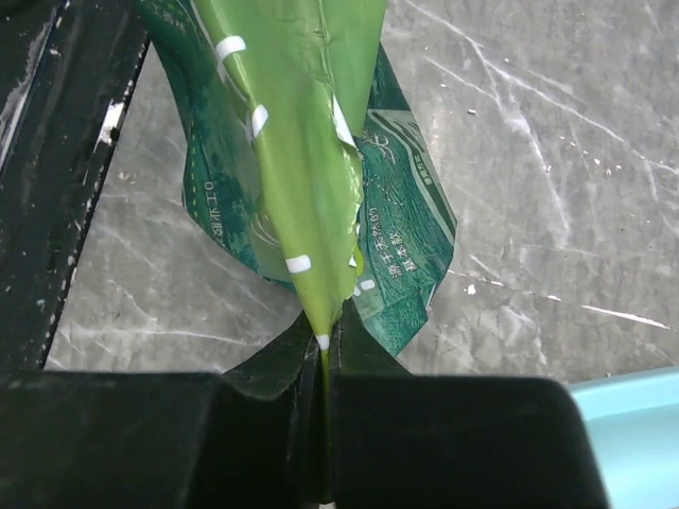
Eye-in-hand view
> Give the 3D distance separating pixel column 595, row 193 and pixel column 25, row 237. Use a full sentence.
Pixel column 25, row 237 lies at a distance from pixel column 595, row 193 of about 38 cm.
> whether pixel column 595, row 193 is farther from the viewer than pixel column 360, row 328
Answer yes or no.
yes
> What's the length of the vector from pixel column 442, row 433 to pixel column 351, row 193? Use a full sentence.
The 3D distance between pixel column 442, row 433 and pixel column 351, row 193 comes to 9 cm.
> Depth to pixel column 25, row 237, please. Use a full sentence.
Seen from the camera, pixel column 25, row 237 lies at a depth of 27 cm.
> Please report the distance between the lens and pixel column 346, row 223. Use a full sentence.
The distance between the lens and pixel column 346, row 223 is 11 cm.
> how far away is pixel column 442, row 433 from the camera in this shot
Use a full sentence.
The estimated depth of pixel column 442, row 433 from the camera is 3 cm.
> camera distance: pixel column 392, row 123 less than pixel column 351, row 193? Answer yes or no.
no
